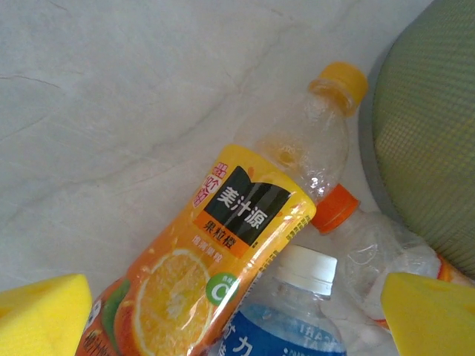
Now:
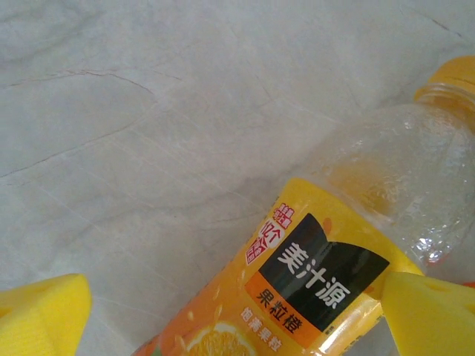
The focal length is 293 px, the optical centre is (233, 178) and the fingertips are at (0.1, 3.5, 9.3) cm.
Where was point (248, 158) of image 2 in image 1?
[152, 128]
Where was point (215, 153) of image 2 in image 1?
[124, 129]
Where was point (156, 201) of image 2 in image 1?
[79, 176]
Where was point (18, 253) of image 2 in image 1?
out of view
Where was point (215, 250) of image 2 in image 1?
[138, 206]
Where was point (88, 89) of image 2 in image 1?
out of view
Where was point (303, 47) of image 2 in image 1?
[180, 37]
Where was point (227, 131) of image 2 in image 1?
[131, 110]
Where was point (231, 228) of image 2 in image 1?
[148, 185]
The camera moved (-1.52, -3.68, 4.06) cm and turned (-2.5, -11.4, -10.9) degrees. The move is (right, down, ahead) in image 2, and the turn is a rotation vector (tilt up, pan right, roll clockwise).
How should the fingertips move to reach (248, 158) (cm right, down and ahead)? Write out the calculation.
Match in image 1: (152, 128)
Lens distortion: small
Corrected for the turn = (152, 128) rotated by (2.5, 11.4, 10.9) degrees = (223, 108)
Parallax in y = 108 - 158 = -50 px
Pixels from centre = 108 - 178 = -70 px
Depth = (focal length * move down - pixels from centre * move ahead) / parallax = (293 * (-3.68) - (-70) * 4.06) / (-50) = (-1078.24 - (-284.2)) / (-50) = -794.04 / (-50) = 15.9 cm
Right of the camera = (x - centre x) * depth / focal length = (248 - 233) * 15.9 / 293 = 0.8 cm
Down from the camera = (y - centre y) * depth / focal length = (158 - 178) * 15.9 / 293 = -1.1 cm
From the fingertips = (right, down, depth) - fingertips = (0.8, -1.1, 15.9) - (0.1, 3.5, 9.3) = (0.7, -4.6, 6.6) cm
Between the fingers? no
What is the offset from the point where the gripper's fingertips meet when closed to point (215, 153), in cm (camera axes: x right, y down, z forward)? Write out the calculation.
Match in image 1: (124, 129)
Lens distortion: small
Corrected for the turn = (124, 129) rotated by (2.5, 11.4, 10.9) degrees = (197, 105)
Parallax in y = 105 - 153 = -48 px
Pixels from centre = 105 - 178 = -73 px
Depth = (focal length * move down - pixels from centre * move ahead) / parallax = (293 * (-3.68) - (-73) * 4.06) / (-48) = (-1078.24 - (-296.38)) / (-48) = -781.86 / (-48) = 16.3 cm
Right of the camera = (x - centre x) * depth / focal length = (215 - 233) * 16.3 / 293 = -1.0 cm
Down from the camera = (y - centre y) * depth / focal length = (153 - 178) * 16.3 / 293 = -1.4 cm
From the fingertips = (right, down, depth) - fingertips = (-1.0, -1.4, 16.3) - (0.1, 3.5, 9.3) = (-1.1, -4.9, 7.0) cm
Between the fingers? no
